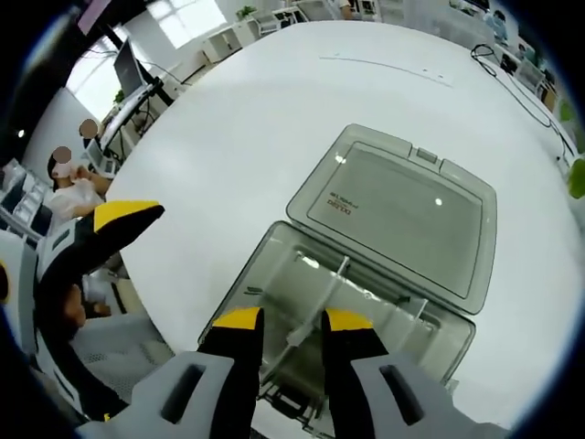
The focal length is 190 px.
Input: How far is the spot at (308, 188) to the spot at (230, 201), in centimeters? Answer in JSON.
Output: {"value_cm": 10.4}
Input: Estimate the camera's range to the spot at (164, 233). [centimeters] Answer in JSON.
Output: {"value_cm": 22.8}
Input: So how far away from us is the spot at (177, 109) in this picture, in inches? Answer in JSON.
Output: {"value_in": 16.3}
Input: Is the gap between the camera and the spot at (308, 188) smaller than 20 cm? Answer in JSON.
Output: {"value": true}
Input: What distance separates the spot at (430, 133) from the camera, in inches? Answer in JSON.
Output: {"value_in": 6.8}
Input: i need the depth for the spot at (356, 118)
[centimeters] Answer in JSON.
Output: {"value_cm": 20.8}
